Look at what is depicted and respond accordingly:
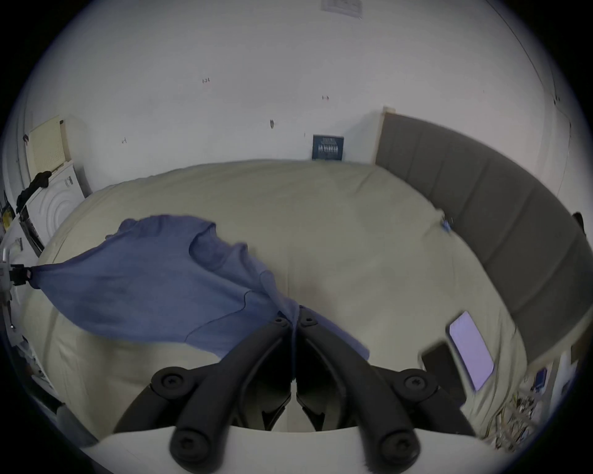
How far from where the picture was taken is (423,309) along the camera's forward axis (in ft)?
0.790

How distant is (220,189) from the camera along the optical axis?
545mm

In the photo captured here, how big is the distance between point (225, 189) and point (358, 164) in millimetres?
582

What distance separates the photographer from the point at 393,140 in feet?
2.345

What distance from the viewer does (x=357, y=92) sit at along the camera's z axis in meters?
0.645

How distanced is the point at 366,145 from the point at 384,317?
91.7cm

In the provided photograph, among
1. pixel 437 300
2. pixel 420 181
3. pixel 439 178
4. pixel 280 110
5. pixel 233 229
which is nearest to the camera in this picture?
pixel 437 300

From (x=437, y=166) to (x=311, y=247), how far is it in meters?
0.566

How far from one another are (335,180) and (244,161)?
448mm

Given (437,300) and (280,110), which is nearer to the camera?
(437,300)

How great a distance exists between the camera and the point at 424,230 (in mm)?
379

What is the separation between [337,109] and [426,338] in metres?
0.962

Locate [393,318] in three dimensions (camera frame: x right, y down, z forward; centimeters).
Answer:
(15.9, 13.3, 23.8)

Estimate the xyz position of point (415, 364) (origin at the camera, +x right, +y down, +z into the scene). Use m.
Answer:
(0.179, 0.192, 0.178)

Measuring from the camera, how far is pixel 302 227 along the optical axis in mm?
398

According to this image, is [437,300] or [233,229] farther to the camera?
[233,229]

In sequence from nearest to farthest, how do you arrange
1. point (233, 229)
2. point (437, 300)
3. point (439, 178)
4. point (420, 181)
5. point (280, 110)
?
point (437, 300), point (233, 229), point (439, 178), point (420, 181), point (280, 110)

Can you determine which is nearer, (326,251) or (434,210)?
(326,251)

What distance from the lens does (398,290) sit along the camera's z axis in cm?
27.4

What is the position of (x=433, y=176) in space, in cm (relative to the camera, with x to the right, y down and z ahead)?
(51.0, -22.5, 49.7)

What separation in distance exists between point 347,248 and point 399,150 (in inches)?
27.21

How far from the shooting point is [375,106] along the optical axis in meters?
0.689

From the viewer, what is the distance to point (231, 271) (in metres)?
0.283
